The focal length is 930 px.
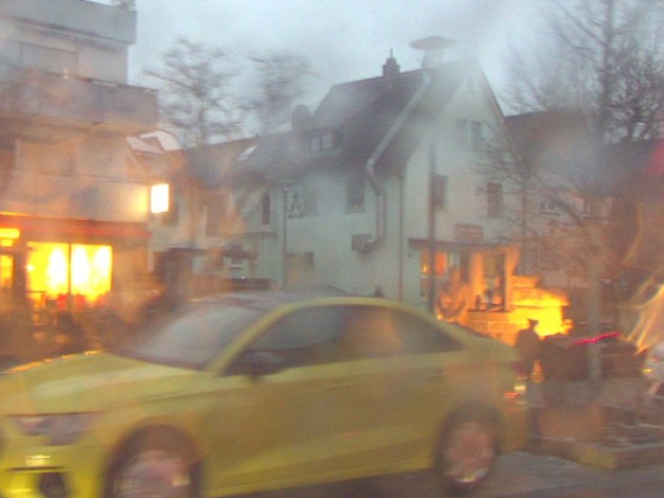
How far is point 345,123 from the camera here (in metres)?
41.8

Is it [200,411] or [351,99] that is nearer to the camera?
[200,411]

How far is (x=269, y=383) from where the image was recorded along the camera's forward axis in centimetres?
605

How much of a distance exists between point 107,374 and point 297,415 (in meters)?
1.32

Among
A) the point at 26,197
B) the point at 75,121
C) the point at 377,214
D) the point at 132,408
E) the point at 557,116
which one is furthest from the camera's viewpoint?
the point at 377,214

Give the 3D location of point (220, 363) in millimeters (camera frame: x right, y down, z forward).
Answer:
(-718, 694, 5876)

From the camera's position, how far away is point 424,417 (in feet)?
22.6

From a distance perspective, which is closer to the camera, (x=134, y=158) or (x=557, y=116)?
(x=557, y=116)

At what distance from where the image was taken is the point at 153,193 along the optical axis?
2858cm

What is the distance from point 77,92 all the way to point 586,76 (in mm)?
20220

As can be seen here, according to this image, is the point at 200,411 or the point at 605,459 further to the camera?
the point at 605,459

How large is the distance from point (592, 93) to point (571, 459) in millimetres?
3596

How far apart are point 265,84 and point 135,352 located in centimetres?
702

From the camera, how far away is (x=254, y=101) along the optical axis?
11743 millimetres

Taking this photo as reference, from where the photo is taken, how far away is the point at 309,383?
6240 mm

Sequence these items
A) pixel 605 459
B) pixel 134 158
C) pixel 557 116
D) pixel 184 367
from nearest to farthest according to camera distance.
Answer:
pixel 184 367, pixel 605 459, pixel 557 116, pixel 134 158

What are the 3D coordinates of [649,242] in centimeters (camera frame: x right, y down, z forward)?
(664, -12, 2141)

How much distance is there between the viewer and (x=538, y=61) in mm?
10251

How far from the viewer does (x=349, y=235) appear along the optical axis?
131 feet

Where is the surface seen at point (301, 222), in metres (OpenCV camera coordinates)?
(-1.47, -1.17, 42.35)

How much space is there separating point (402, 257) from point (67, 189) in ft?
52.2

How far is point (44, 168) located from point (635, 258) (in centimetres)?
1565

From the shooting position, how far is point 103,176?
2765 cm
